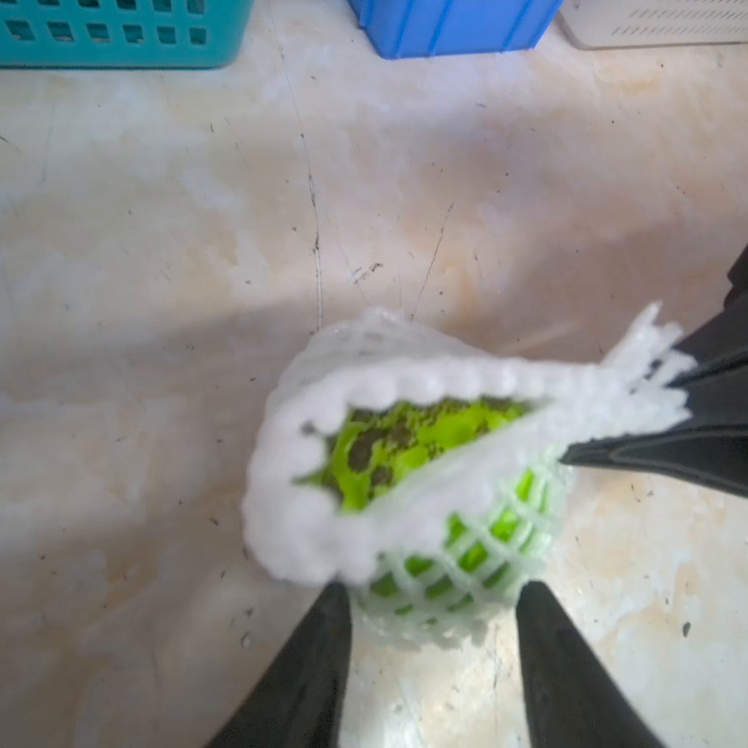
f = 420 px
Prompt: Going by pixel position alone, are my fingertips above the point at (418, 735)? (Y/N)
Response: Y

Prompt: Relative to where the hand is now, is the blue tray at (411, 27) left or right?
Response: left

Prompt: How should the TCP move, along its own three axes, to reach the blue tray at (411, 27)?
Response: left 1.0 cm, then up 13.5 cm, then forward 19.3 cm

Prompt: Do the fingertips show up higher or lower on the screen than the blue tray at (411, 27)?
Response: lower

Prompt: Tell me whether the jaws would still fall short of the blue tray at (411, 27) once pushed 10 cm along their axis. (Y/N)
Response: Y

